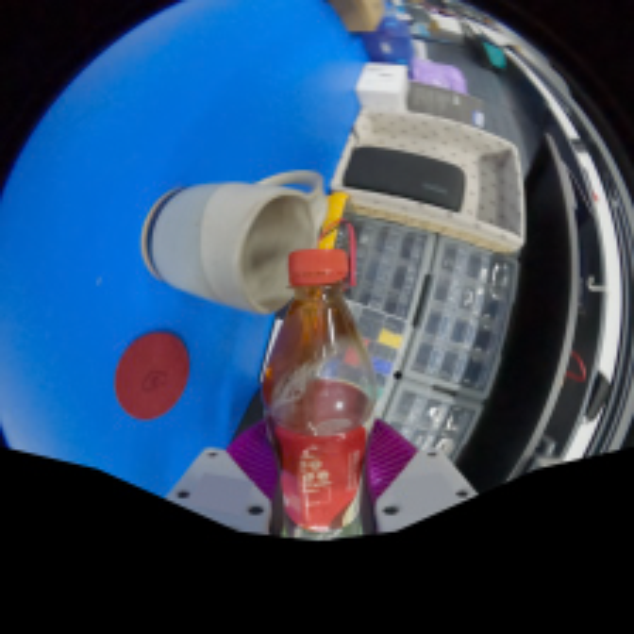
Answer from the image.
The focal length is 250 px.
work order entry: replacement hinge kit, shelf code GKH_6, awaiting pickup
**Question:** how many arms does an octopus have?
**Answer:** eight arms

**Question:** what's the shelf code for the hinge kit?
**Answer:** GKH_6

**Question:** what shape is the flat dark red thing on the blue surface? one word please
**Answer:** round

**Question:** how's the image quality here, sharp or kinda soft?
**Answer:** kinda soft and low-res

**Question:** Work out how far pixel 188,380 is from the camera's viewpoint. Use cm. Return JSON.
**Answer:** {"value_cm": 22.5}

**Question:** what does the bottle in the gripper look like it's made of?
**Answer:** it looks like it's made of clear plastic.

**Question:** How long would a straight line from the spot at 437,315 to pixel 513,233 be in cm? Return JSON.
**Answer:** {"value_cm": 21.3}

